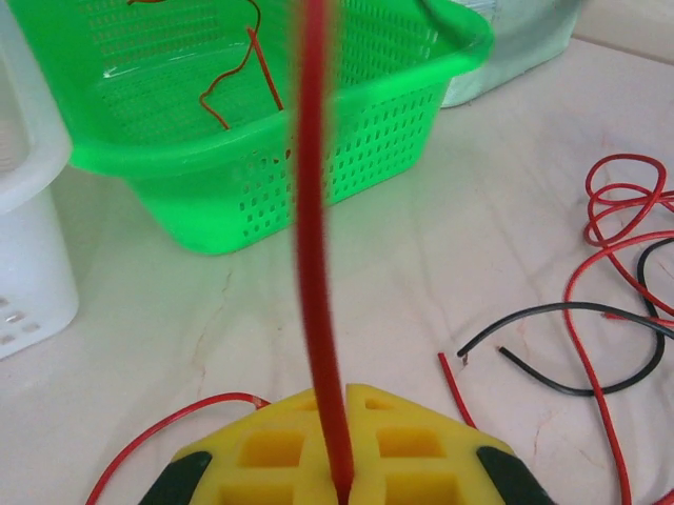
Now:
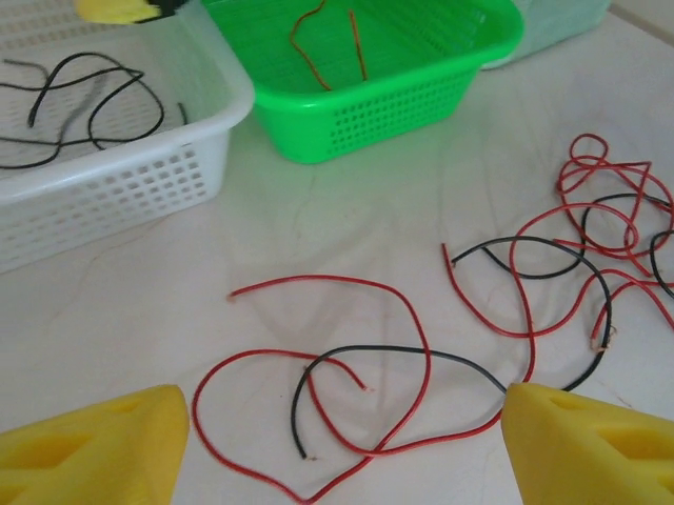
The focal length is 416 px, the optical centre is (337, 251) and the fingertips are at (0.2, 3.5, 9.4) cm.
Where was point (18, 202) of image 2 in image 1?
out of view
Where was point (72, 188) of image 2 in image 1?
out of view
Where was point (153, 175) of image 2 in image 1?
out of view
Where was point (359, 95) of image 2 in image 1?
[270, 132]
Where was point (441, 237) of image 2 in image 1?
[436, 337]
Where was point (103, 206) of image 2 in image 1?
out of view
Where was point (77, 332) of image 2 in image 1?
out of view
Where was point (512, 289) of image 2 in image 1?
[573, 420]
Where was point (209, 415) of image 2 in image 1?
out of view
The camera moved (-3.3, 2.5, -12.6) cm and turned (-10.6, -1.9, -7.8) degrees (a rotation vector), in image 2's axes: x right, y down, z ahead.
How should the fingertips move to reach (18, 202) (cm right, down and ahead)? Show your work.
Match in image 1: out of view, so can't triangulate
Depth ~ 22.0 cm
Right of the camera ~ -17.1 cm
Down from the camera ~ -2.7 cm
Offset = (right, down, depth) - fingertips = (-17.1, -2.7, 22.0) - (0.2, 3.5, 9.4) = (-17.3, -6.2, 12.6) cm
Between the fingers? no
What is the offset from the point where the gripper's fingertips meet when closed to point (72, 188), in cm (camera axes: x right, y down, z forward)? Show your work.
Match in image 1: out of view, so can't triangulate
Depth ~ 24.3 cm
Right of the camera ~ -15.7 cm
Down from the camera ~ -3.7 cm
Offset = (right, down, depth) - fingertips = (-15.7, -3.7, 24.3) - (0.2, 3.5, 9.4) = (-15.9, -7.2, 14.9) cm
Between the fingers? no
